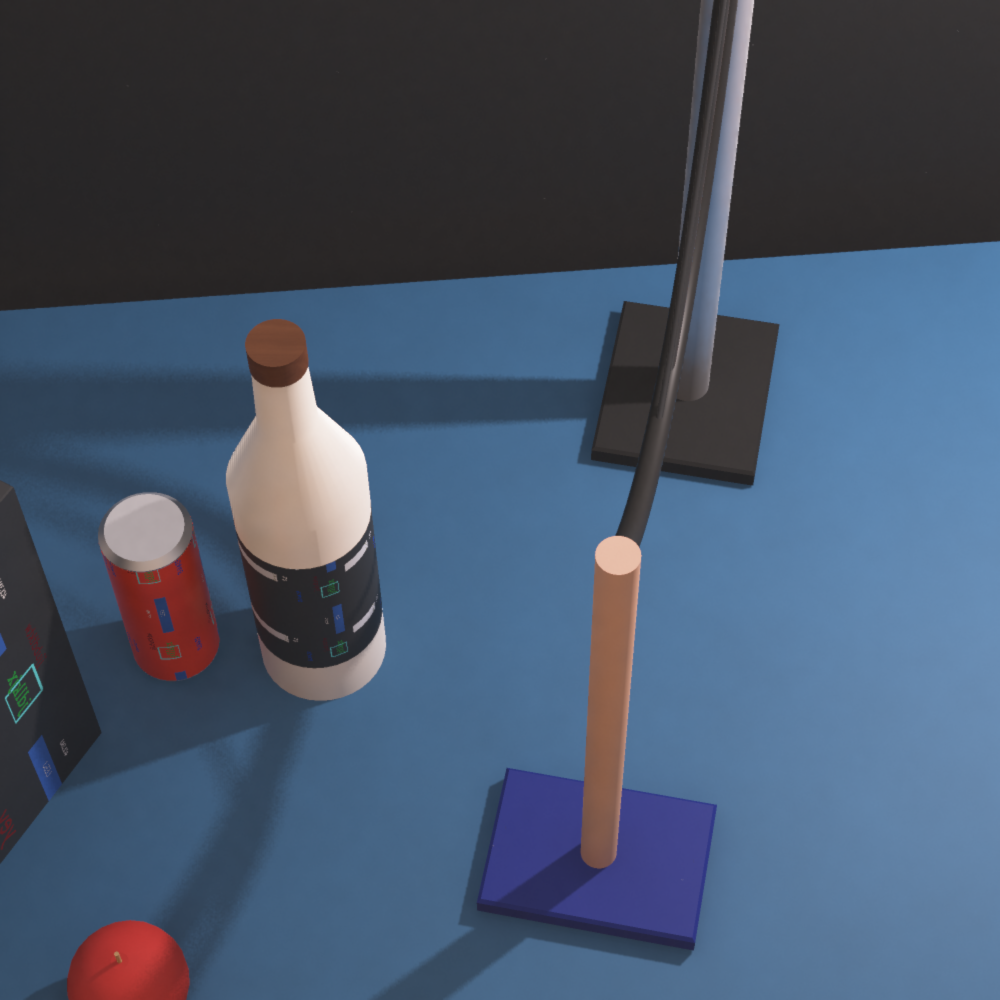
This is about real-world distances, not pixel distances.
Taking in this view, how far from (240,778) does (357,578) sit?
0.505ft

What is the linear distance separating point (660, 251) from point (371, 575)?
17.29 inches

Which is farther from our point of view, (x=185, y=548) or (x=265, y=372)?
(x=185, y=548)

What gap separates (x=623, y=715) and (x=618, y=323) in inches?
17.50

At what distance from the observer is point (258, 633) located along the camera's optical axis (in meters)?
1.261

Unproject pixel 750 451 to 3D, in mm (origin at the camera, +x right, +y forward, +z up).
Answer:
(160, 1363, 31)

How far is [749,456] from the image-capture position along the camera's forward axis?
4.465 ft

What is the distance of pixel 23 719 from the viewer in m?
1.173

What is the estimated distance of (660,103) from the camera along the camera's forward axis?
4.639 ft

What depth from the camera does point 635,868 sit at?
120.5 cm

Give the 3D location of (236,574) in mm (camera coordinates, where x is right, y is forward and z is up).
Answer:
(-165, 1334, -47)

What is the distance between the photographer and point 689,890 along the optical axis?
1197 millimetres

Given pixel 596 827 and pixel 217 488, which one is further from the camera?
pixel 217 488

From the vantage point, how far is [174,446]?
1388 millimetres

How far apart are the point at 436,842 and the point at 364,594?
151 millimetres

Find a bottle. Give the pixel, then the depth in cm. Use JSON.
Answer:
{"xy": [305, 528], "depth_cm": 112.8}

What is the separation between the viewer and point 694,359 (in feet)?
4.425

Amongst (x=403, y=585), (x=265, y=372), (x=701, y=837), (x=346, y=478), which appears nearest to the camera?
(x=265, y=372)
